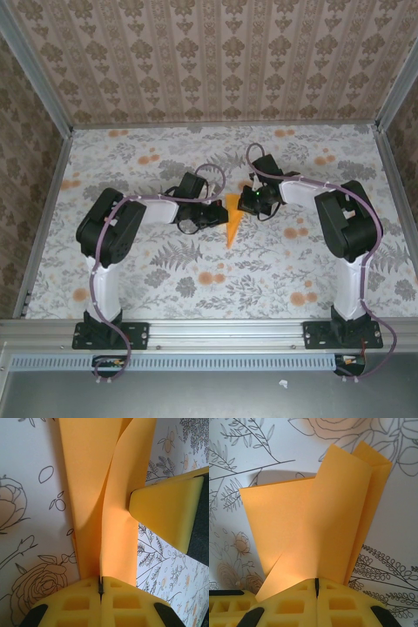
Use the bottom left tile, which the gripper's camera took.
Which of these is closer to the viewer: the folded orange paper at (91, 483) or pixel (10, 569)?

Pixel (10, 569).

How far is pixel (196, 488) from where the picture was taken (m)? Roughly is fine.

Approximately 0.07 meters.

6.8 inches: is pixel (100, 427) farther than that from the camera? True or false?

False.

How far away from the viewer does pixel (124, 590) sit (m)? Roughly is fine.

Approximately 0.07 meters.

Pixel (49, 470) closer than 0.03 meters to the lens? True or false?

False.

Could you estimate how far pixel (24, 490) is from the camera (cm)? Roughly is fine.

Approximately 6 centimeters.

